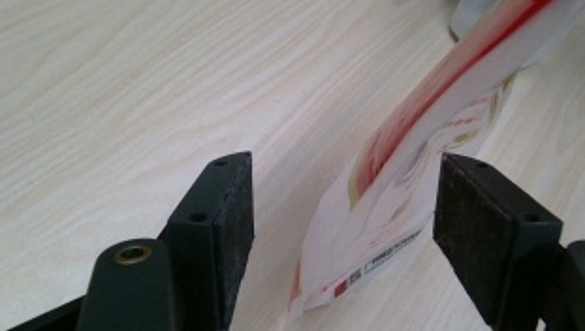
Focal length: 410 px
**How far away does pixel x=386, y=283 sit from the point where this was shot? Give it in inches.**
8.7 inches

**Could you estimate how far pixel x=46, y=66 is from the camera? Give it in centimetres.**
27.0 centimetres

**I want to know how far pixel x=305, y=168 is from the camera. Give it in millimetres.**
256 millimetres

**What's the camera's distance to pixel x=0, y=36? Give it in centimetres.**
27.8 centimetres

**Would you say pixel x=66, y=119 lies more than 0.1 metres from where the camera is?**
yes

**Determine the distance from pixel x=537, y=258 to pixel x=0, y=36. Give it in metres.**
0.325 metres

